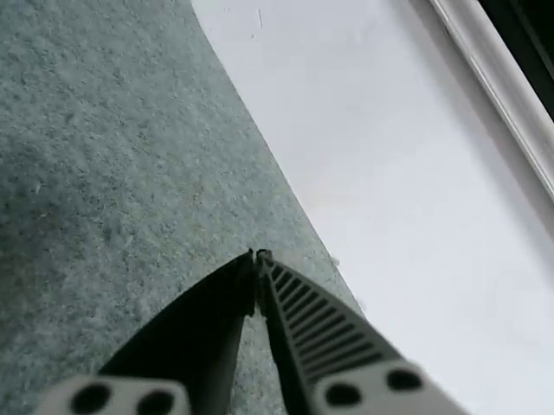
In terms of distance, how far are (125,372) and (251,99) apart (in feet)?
1.462

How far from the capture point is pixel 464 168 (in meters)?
0.416

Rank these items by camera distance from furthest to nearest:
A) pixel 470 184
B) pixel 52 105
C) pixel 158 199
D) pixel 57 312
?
1. pixel 470 184
2. pixel 158 199
3. pixel 52 105
4. pixel 57 312

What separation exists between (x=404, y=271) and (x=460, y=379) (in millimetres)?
139

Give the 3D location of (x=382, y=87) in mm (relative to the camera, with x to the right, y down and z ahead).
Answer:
(117, -133, 434)

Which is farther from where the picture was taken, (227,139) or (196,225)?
(227,139)

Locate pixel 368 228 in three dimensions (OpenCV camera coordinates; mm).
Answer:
(109, 25, 463)

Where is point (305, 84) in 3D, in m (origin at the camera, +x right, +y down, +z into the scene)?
(0.034, -0.147, 0.465)

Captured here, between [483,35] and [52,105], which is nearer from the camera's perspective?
[52,105]

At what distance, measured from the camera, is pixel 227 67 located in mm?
499

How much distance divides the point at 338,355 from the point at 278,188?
1.216 ft

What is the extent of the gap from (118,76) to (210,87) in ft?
0.459

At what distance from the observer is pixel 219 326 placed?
0.326 feet

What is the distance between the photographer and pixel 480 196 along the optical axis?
414 millimetres

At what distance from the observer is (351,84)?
44.6cm

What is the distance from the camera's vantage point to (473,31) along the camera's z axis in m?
0.387

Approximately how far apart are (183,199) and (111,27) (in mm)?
169

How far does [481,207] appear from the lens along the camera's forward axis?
0.415 m

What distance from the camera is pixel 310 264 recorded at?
42.4 centimetres

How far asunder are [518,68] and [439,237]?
0.184 metres

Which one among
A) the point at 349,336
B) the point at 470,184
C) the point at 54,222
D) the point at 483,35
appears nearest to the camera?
the point at 349,336

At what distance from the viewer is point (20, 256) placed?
185 millimetres

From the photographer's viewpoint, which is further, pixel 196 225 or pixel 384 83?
pixel 384 83
